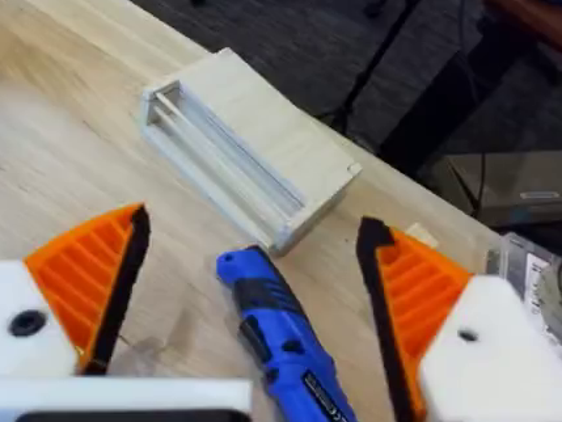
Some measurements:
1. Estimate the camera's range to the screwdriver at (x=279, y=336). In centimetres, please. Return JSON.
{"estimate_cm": 35.5}
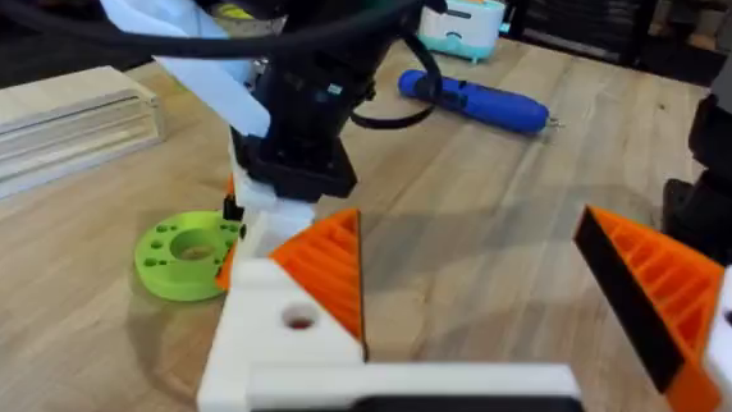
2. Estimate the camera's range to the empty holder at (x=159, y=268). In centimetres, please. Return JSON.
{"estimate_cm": 34.7}
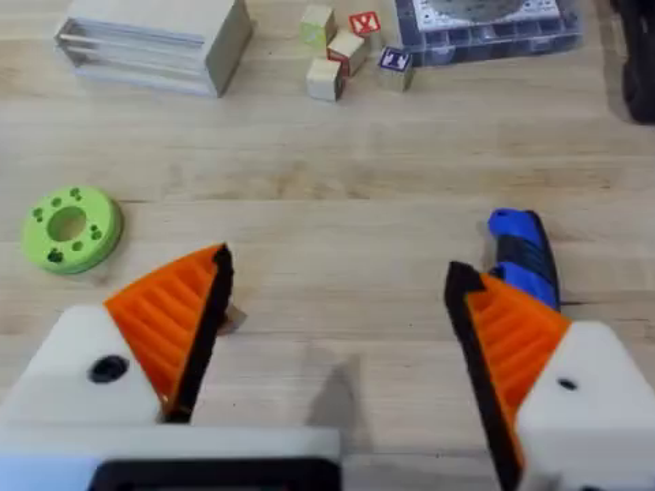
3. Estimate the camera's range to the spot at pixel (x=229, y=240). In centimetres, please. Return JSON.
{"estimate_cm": 47.1}
